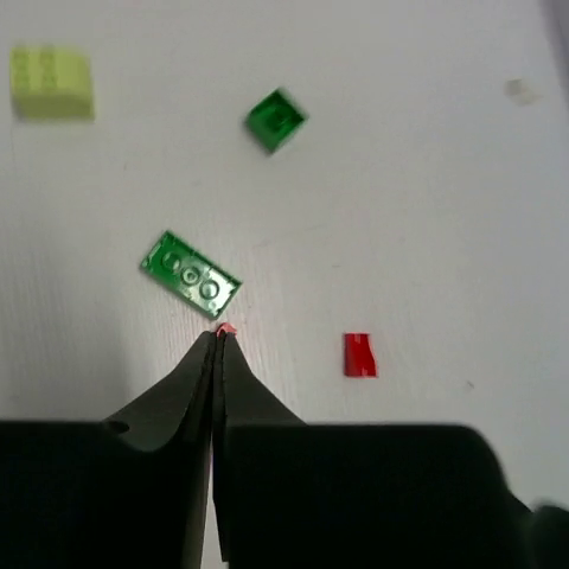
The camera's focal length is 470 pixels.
Prompt: If the gripper is at the image centre, which way, right or left, must it move in the image to get away from the green brick at (185, 272)?
Response: right

Prompt: To guard the green brick at (185, 272) against a sideways collision with the yellow-green brick at (51, 77), on which side of the green brick at (185, 272) should a bumper go, right or left?
Response: left

Prompt: If this photo were flipped vertically, top to bottom, would the tiny red brick at (359, 356) be on the left or right side of the yellow-green brick at (51, 77)?
Response: right

